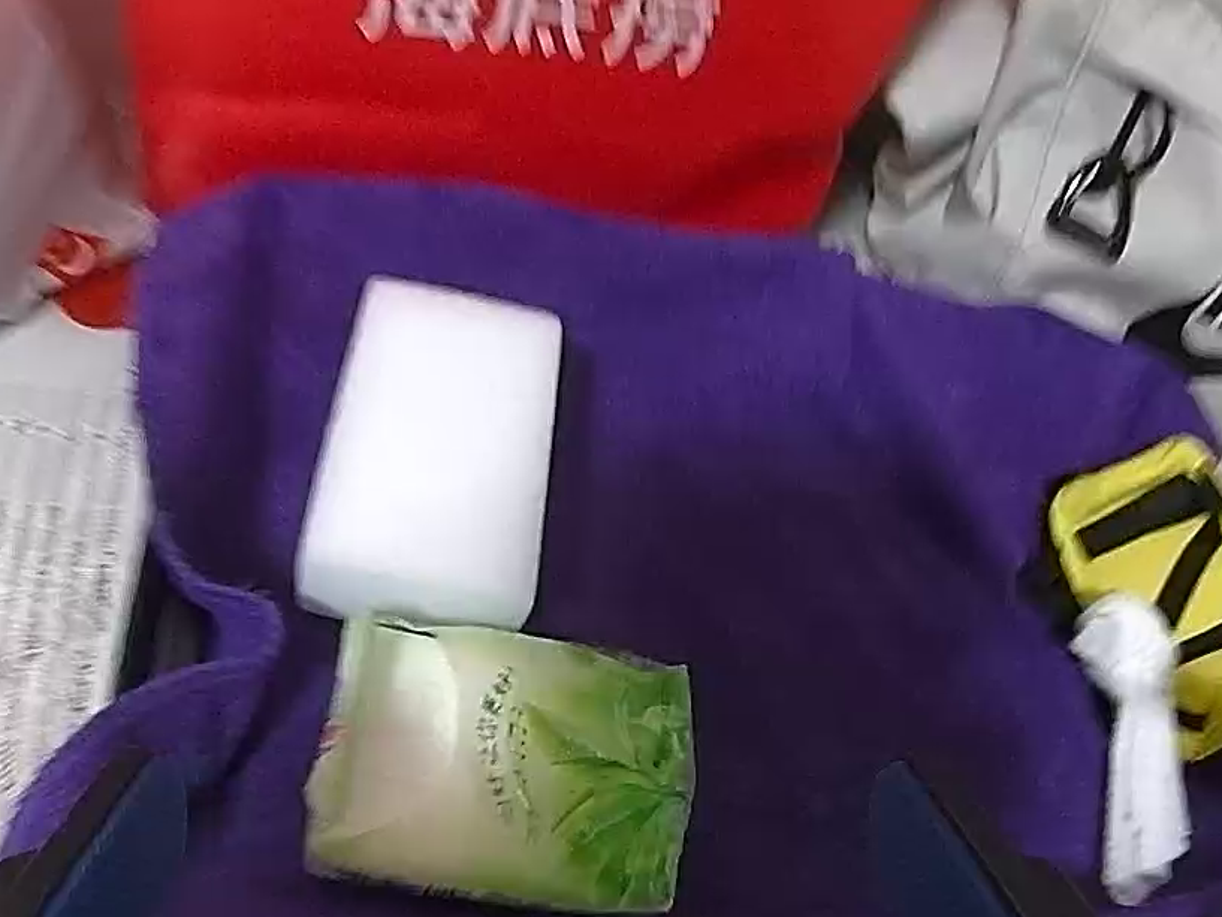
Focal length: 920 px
(1) Which of the image's two halves, left or right, should you print if you want the white block at column 425, row 516 in the print?
[A] left [B] right
Solution: [A]
(2) If this photo were cut into a left photo and a right photo, which one, left or right, would the purple towel at column 808, row 462 mostly be missing from?
[A] right [B] left
Solution: [B]
